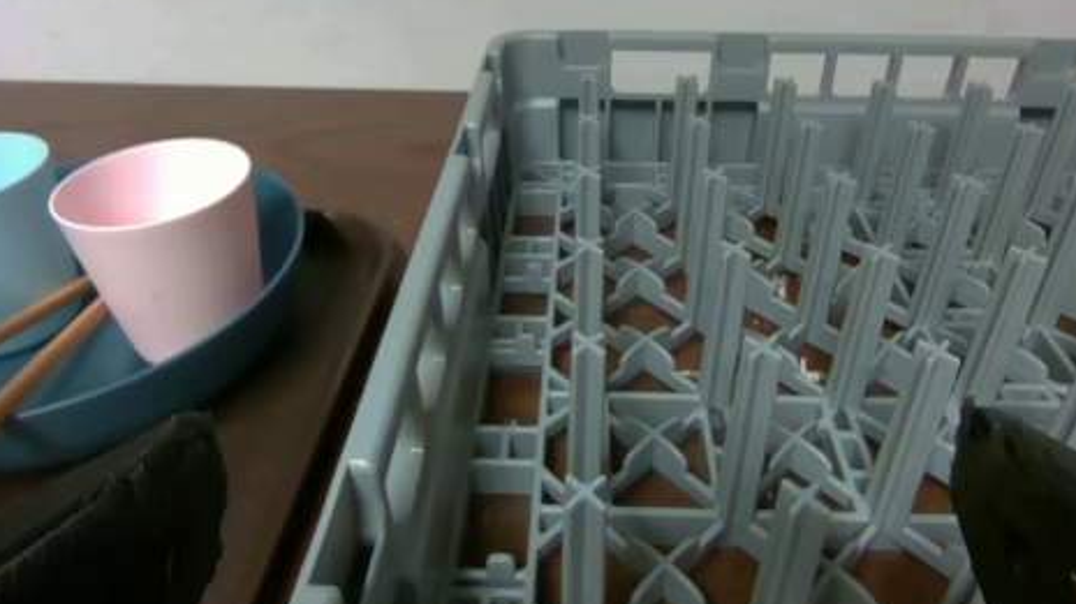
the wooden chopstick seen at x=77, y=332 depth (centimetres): 30.3
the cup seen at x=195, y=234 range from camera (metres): 0.292
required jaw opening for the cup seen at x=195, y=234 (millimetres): 72
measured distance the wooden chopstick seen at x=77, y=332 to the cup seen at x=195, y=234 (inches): 2.7
